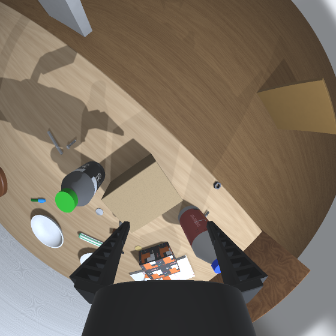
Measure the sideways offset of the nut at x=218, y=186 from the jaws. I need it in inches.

4.8 right

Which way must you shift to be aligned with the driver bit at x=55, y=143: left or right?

left

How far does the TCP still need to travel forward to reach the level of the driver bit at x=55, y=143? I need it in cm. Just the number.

15.2

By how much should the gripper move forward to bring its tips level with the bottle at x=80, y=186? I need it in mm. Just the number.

64

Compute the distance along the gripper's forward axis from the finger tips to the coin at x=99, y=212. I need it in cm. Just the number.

16.3

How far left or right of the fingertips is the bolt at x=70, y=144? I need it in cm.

19.9 left

